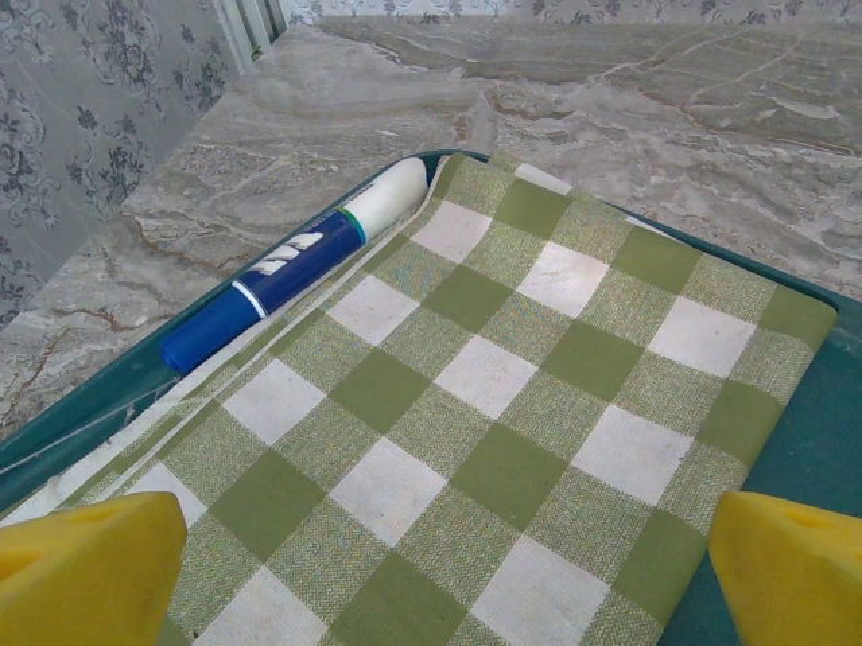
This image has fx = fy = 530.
1. In a horizontally flipped print of this photo, which half, left or right, should you tell a friend to check for the part of the teal tray seen at [795, 456]?
Left.
2. Suppose the image is cut down the middle and the two halves trade places. Would the part of the teal tray seen at [795, 456] then sit in the right-hand half?
No.
